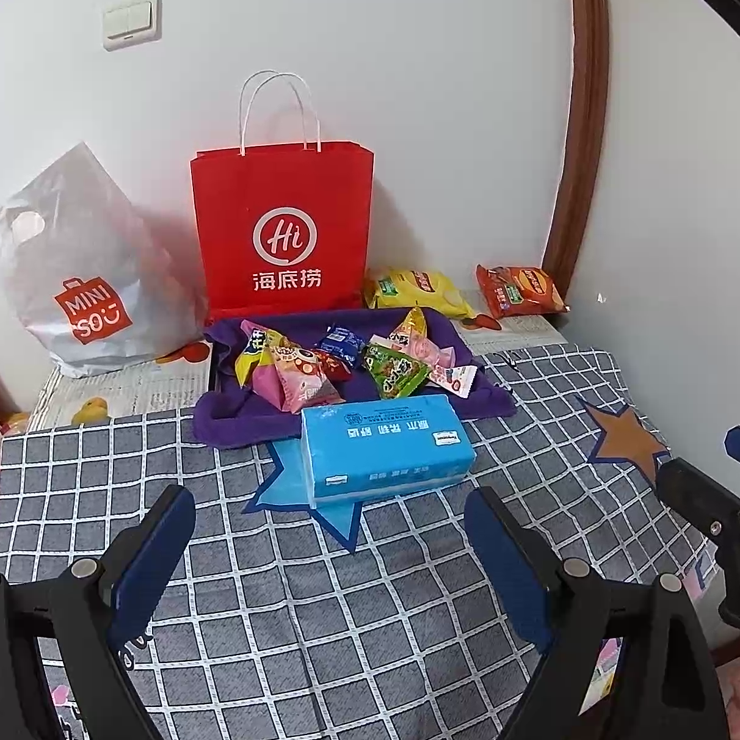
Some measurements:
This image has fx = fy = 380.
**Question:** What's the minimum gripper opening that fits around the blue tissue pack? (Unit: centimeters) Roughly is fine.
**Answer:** 9

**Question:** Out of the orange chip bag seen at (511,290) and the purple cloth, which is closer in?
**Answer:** purple cloth

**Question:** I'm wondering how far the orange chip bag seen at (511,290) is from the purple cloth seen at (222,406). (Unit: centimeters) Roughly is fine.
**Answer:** 55

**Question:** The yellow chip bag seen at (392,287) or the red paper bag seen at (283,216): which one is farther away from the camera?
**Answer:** yellow chip bag

